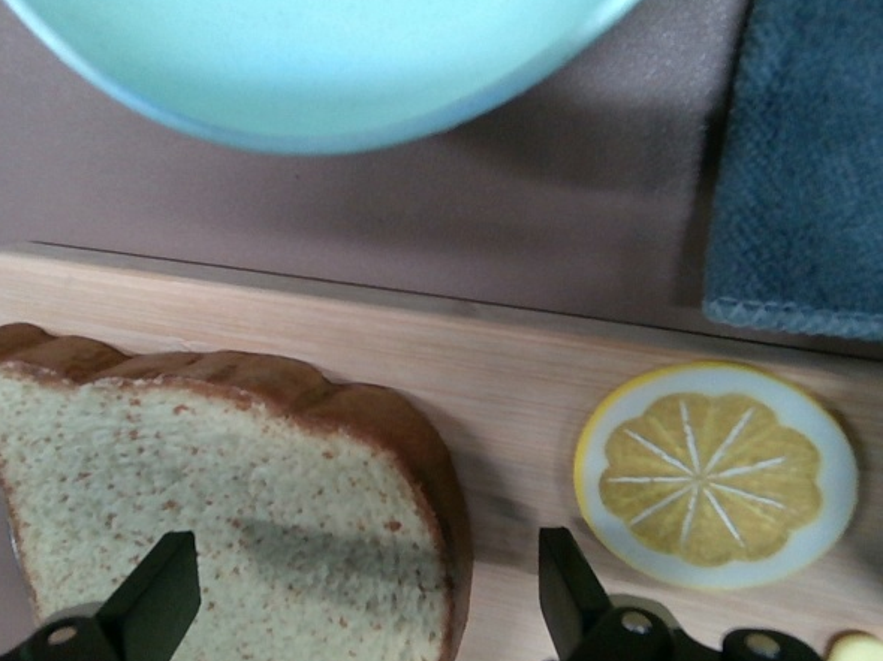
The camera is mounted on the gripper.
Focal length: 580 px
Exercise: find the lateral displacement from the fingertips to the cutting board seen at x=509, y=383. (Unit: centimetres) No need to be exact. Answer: 4cm to the right
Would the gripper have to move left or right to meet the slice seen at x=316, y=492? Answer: left
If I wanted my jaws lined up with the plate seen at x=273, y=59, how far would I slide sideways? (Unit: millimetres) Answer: 16mm to the left
